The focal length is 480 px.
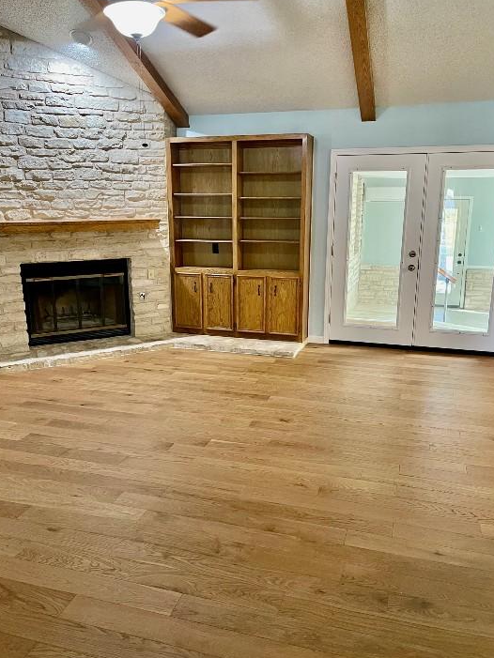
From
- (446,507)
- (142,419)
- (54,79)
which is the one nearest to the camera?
(446,507)

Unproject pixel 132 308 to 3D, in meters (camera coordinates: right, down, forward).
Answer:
(-1.33, -0.24, 5.58)

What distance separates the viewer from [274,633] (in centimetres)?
177

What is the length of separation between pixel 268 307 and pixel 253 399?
1.77 meters

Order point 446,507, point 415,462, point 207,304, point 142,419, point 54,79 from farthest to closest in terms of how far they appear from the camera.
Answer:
point 207,304, point 54,79, point 142,419, point 415,462, point 446,507

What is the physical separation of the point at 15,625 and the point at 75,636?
0.82ft

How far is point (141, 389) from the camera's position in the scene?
423 centimetres

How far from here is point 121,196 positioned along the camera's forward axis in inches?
207

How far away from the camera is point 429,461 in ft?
9.78

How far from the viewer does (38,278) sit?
16.4 feet

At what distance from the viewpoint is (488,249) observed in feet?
16.5

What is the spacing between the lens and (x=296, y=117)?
5288mm

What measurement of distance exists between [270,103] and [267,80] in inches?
14.5

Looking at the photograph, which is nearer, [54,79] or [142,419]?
[142,419]

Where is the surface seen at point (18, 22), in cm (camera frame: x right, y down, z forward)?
(-202, -271, 421)

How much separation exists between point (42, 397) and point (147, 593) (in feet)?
8.19

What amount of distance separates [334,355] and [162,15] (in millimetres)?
3520

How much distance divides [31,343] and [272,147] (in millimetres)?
3428

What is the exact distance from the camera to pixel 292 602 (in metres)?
1.91

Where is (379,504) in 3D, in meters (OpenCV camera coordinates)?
(0.70, 0.93, 2.54)

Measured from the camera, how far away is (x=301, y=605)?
189cm

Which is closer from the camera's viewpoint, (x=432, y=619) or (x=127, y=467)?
(x=432, y=619)

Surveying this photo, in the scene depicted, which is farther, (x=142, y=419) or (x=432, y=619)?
(x=142, y=419)
